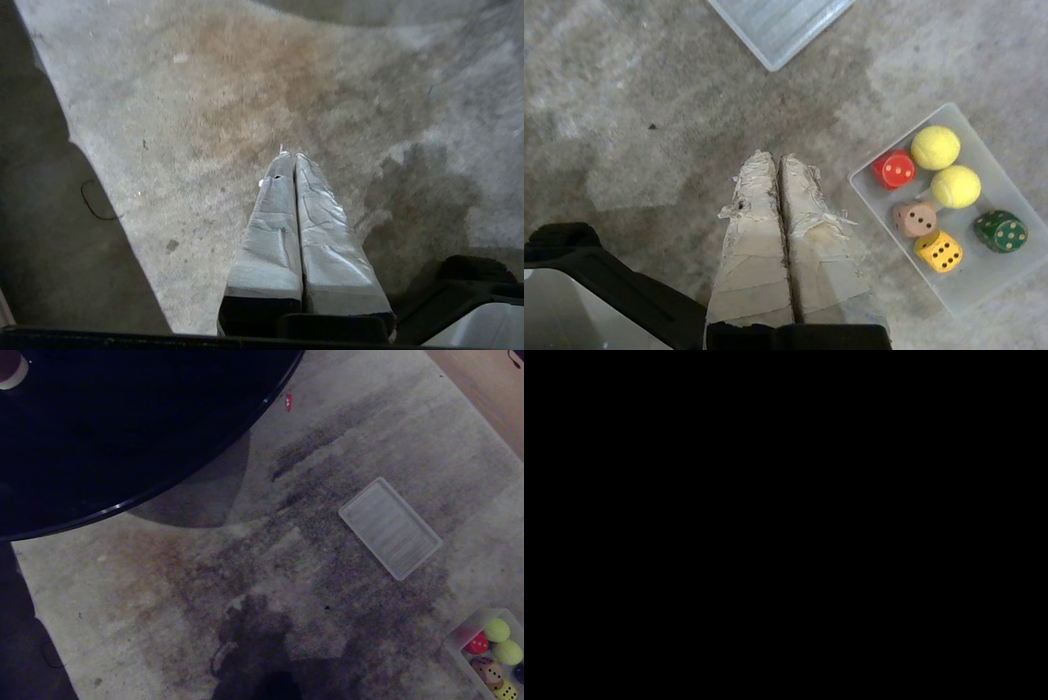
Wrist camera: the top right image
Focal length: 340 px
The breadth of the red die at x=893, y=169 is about 5.5 cm.
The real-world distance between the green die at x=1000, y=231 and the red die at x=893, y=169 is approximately 18.1 cm.
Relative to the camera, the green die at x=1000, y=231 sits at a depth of 48.4 cm.
